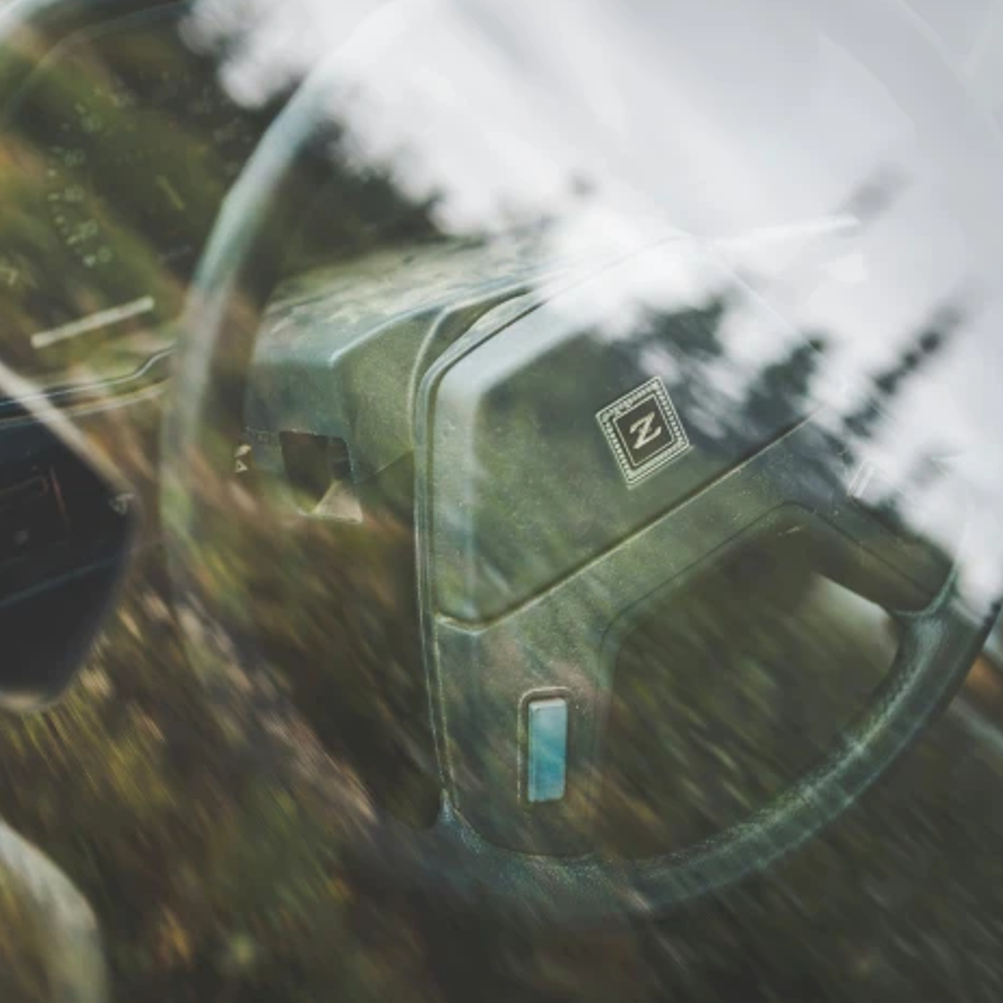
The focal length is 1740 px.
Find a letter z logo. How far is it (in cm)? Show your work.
Location: (644, 432)
Edges: (637, 484), (646, 382)
Span in pixels = √((646 − 637)² + (484 − 382)²) = 102 px
Physical span ≈ 3.7 cm
Depth = focal length × physical span / span in pixels = 1740 × 3.7 / 102 = 63.1 cm
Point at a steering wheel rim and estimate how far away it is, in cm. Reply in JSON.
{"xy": [796, 507], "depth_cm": 66.0}
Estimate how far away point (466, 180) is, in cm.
68.5
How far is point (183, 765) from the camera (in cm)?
93.6
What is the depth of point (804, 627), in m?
0.731
